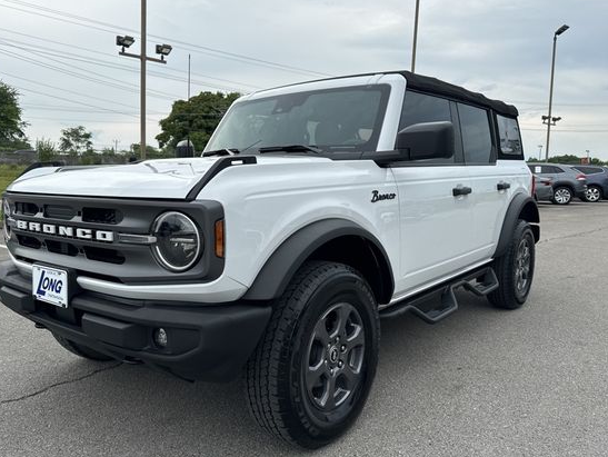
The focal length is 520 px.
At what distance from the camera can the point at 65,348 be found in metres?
3.67

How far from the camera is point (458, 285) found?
13.1 feet

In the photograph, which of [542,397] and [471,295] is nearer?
[542,397]

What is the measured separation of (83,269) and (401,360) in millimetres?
2263

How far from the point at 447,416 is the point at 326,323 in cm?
90

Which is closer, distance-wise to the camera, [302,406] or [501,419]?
[302,406]

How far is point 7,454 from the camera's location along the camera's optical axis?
2408mm

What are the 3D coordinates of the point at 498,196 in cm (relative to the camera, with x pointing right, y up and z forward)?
(164, 27, 449)

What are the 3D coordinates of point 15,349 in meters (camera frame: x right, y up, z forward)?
(-2.09, -0.88, 3.73)

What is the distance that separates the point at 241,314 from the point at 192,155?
275 centimetres

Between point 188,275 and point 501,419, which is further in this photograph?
point 501,419

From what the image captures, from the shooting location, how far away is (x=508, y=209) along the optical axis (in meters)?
4.71

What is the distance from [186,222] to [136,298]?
40cm

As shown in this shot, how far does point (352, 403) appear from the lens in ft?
8.74

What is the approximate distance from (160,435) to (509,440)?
5.69ft

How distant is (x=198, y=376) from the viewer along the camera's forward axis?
2.09 meters

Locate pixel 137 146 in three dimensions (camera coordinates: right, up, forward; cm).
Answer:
(-1273, 628, 3990)

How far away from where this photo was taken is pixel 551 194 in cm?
2203

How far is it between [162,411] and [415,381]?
1536mm

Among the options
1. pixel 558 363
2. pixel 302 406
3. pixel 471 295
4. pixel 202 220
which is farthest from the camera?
pixel 471 295

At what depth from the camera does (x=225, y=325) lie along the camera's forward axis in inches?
78.7

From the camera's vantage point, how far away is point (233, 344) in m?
2.04

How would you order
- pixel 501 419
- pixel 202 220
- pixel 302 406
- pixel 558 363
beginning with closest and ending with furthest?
1. pixel 202 220
2. pixel 302 406
3. pixel 501 419
4. pixel 558 363
